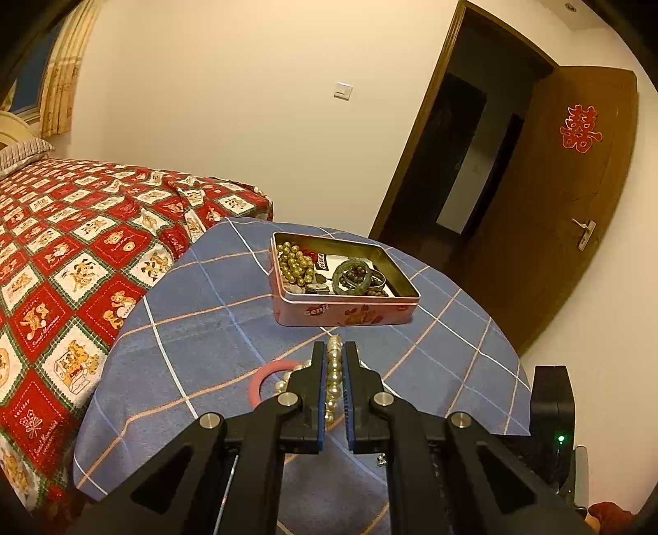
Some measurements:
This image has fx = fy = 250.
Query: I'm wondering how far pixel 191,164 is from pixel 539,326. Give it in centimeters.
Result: 227.2
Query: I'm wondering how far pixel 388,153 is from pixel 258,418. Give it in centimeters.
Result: 152.3
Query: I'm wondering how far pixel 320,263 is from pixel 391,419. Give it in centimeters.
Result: 36.8
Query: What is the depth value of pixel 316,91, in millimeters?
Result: 1135
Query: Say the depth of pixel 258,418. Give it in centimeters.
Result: 6.8
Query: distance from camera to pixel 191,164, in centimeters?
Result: 138.6
